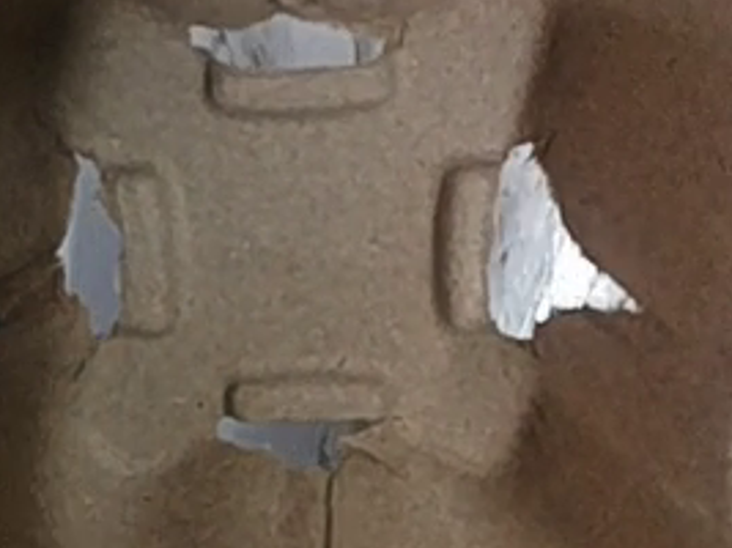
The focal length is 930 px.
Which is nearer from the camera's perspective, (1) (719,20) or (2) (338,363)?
(1) (719,20)

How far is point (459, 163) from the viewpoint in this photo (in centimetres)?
9.7

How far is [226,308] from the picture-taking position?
0.338 feet

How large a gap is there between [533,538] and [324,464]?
0.03 metres

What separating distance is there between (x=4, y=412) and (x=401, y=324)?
0.146 feet

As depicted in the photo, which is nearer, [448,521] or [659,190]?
[659,190]

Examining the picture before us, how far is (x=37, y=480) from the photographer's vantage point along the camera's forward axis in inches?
3.76

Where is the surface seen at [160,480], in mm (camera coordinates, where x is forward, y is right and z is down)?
(107, -24, 25)

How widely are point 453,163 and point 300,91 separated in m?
0.02

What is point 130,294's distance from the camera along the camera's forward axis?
4.03 inches

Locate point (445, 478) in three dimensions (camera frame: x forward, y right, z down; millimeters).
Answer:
(108, 10, 24)

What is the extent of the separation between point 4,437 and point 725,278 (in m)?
0.07

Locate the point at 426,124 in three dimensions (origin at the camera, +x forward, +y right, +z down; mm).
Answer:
(96, 6, -16)

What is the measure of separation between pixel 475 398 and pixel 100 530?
0.151 feet

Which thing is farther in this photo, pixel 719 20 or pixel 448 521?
pixel 448 521

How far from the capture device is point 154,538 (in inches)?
3.93

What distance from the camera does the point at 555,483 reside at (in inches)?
3.92

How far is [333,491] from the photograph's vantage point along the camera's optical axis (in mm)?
105

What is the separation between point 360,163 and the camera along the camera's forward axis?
0.320 ft

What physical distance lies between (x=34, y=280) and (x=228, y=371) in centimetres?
2.5

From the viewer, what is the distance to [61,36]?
8.4 centimetres
